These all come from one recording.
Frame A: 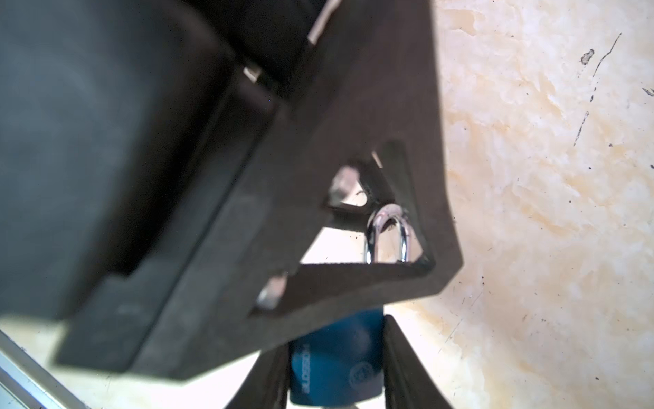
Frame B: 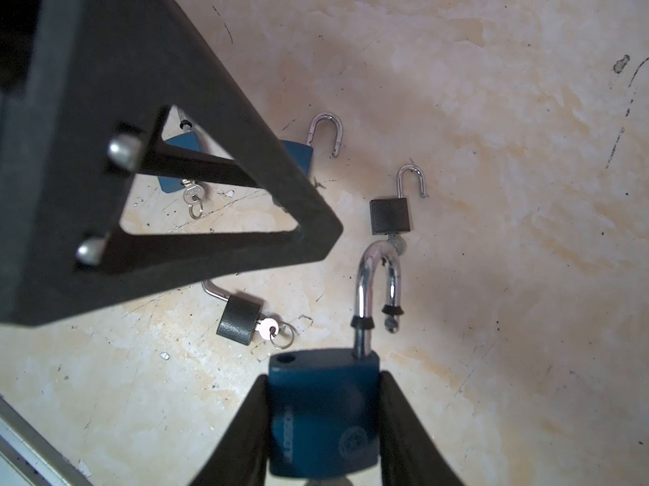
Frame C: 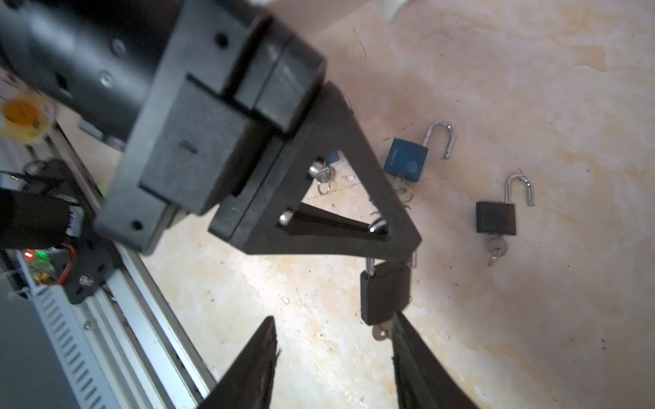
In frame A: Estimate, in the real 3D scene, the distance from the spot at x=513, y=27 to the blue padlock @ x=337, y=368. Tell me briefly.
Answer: roughly 361 mm
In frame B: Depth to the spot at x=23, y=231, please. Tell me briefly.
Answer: 46 mm from the camera.
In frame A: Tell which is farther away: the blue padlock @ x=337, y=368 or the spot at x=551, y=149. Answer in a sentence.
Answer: I'd go with the spot at x=551, y=149.
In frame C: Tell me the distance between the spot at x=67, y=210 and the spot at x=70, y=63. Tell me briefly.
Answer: Somewhere around 327 mm.
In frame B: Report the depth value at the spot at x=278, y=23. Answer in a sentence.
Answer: I'd say 270 mm.
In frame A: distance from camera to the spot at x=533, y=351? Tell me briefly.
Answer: 215 mm from the camera.
